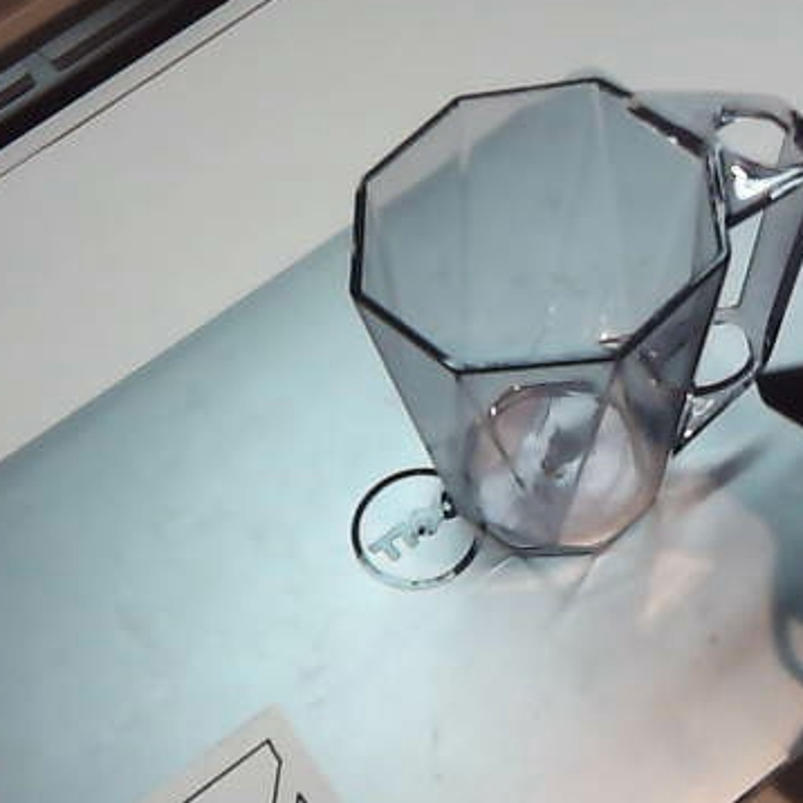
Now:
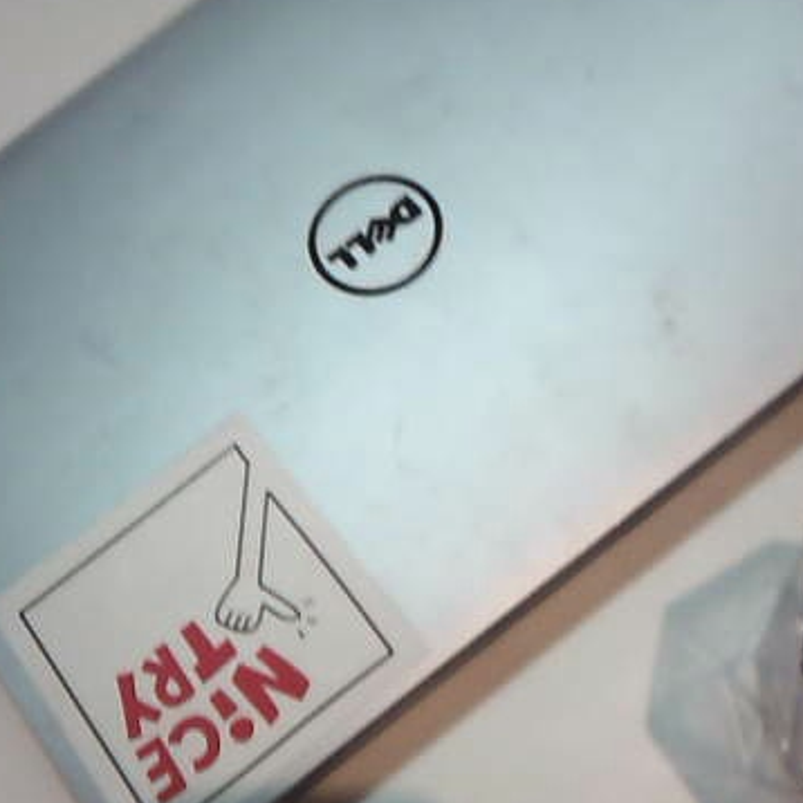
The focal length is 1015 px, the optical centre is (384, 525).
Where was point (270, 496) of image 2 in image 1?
[301, 800]
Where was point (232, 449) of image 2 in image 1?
[265, 745]
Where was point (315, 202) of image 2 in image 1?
[360, 491]
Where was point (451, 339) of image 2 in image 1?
[492, 641]
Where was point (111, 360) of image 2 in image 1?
[147, 642]
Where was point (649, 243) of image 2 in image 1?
[693, 553]
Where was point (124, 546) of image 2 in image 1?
out of view
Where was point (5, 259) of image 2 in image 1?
[52, 533]
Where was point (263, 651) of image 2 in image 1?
out of view
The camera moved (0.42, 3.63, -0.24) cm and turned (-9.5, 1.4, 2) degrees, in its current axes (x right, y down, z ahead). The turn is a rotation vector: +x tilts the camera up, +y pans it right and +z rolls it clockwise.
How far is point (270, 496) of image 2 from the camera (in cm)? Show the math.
In image 1: (301, 800)
Lens distortion: small
Corrected for the turn = (301, 800) rotated by (9.5, -1.4, -2) degrees = (285, 629)
Shift in y = 629 - 496 = 133 px
Pixels from centre = 629 - 525 = 104 px
Depth = (focal length · move down - pixels from centre · move ahead) / shift = (1015 · 3.63 - 104 · (-0.24)) / 133 = (3684.45 - (-24.96)) / 133 = 3709.41 / 133 = 27.9 cm
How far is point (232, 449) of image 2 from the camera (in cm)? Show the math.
In image 1: (265, 745)
Lens distortion: small
Corrected for the turn = (265, 745) rotated by (9.5, -1.4, -2) degrees = (247, 578)
Shift in y = 578 - 449 = 129 px
Pixels from centre = 578 - 525 = 53 px
Depth = (focal length · move down - pixels from centre · move ahead) / shift = (1015 · 3.63 - 53 · (-0.24)) / 129 = (3684.45 - (-12.72)) / 129 = 3697.17 / 129 = 28.7 cm
